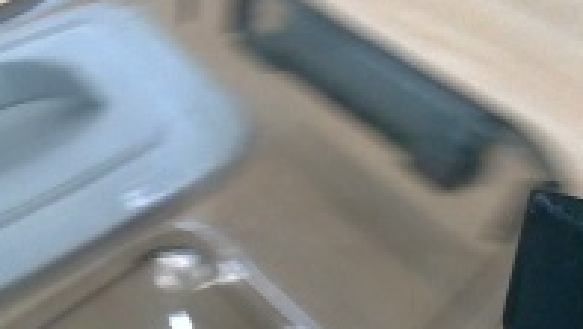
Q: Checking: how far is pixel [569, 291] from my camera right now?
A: roughly 3 inches
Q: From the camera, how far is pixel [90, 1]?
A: roughly 16 inches
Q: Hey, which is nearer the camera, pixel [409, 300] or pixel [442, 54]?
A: pixel [409, 300]
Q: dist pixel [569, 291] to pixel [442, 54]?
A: roughly 13 inches
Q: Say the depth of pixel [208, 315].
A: roughly 11 inches
